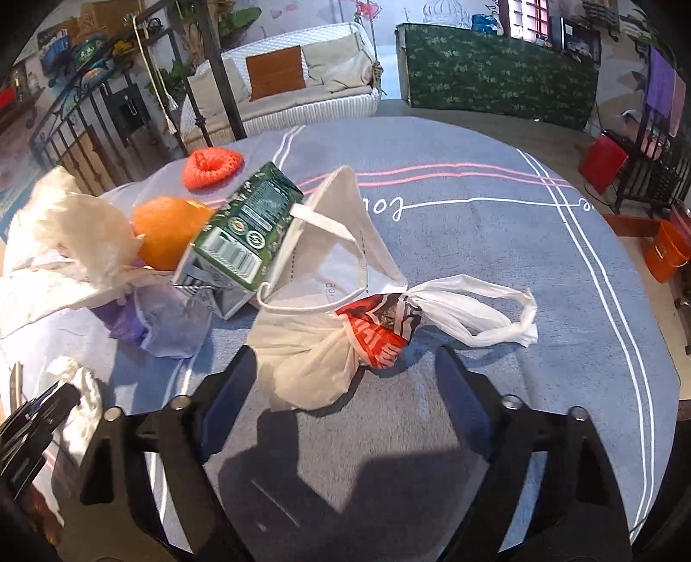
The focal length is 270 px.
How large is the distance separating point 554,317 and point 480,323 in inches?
2.68

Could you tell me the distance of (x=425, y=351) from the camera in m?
0.134

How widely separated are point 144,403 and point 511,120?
2392mm

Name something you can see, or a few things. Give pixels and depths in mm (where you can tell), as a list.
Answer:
- green carton (245, 232): 141 mm
- orange (168, 228): 146 mm
- knotted plastic bag (328, 359): 119 mm
- red wrapper (375, 332): 118 mm
- face mask (337, 242)

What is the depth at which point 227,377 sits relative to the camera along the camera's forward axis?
8.1 centimetres

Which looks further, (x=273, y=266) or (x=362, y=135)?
(x=362, y=135)

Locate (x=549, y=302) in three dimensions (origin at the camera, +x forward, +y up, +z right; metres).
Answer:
(0.134, -0.014, 0.129)

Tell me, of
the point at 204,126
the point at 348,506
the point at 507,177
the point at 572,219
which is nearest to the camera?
the point at 348,506

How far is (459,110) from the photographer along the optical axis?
164.2 centimetres

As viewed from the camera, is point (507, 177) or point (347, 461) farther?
point (507, 177)

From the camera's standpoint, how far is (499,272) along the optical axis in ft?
0.512

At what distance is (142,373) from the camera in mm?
145

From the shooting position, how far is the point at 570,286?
0.136m

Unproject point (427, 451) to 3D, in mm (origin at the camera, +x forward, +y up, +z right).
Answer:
(100, -78, 37)

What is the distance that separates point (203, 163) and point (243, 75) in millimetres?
1606

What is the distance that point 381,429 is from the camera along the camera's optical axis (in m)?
0.110

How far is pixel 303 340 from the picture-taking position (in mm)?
127

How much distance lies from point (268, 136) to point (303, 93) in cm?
109.0
